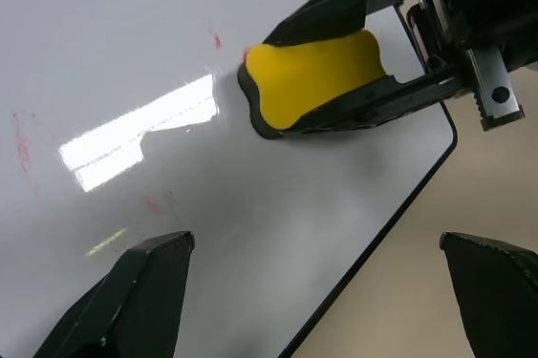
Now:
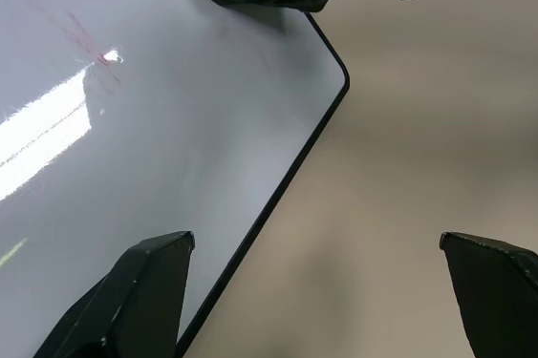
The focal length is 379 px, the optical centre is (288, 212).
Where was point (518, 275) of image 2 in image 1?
on the gripper
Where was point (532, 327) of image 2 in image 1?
on the gripper
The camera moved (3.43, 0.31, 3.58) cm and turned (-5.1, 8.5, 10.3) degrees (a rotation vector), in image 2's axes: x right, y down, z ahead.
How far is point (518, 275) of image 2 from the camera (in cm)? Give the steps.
Match in image 1: it moves with the camera, so can't triangulate
Estimated depth ≈ 7.1 cm
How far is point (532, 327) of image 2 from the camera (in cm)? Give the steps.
Match in image 1: it moves with the camera, so can't triangulate
Estimated depth ≈ 6.7 cm
